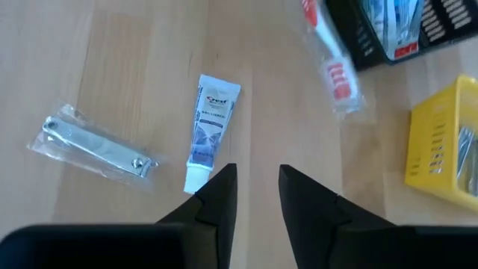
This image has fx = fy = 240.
Operator: The black basket near (450,15) - up or down from the gripper's centerline in the wrist image?
Robot: up
Operator: How far ahead of the fingertips, in the direction they point, is the white tube near (218,94)? Give it in m. Roughly is fine. Leave out the unit.
Robot: 0.11
Operator: Which way is the white tube near (218,94) from the fingertips, left or right, and how far? Give it in m. Roughly is fine. Leave out the unit. Use signs: + is right.
Robot: -0.03
Operator: If the gripper were to line up with the black basket near (450,15), would it shift left or right?
Robot: right
